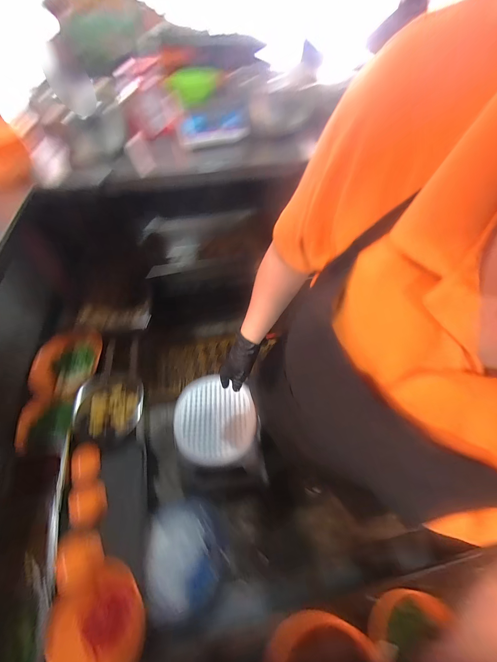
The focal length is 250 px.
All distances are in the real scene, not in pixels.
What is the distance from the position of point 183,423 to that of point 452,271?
83.3 centimetres

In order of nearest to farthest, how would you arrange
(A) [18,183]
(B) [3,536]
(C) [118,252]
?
(B) [3,536] < (A) [18,183] < (C) [118,252]

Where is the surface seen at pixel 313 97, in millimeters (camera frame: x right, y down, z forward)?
(194, -696, 757)

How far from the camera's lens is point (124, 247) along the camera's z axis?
1.071 meters

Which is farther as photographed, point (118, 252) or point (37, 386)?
point (118, 252)

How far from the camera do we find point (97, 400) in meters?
0.806

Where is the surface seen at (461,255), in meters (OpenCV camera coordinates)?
(0.124, -0.044, 0.148)

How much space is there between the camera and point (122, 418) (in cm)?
76.8

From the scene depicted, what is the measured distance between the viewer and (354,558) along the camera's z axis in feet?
3.203

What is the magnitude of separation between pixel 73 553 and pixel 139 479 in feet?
0.814

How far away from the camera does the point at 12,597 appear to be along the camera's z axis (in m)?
0.548

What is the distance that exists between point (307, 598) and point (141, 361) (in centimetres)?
114.2

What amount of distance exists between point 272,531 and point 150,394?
808 mm

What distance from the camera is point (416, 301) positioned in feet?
0.627

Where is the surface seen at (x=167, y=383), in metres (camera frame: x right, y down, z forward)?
(-0.418, 0.267, 1.305)

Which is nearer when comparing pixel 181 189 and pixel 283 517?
pixel 181 189

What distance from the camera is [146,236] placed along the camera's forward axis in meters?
1.200

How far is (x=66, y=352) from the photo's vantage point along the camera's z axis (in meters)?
0.846

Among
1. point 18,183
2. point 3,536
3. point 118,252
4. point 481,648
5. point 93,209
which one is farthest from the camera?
point 118,252

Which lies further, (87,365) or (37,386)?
(87,365)

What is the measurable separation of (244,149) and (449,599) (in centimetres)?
129.9

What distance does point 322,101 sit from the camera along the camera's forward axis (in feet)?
2.613

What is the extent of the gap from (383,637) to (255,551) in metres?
0.633
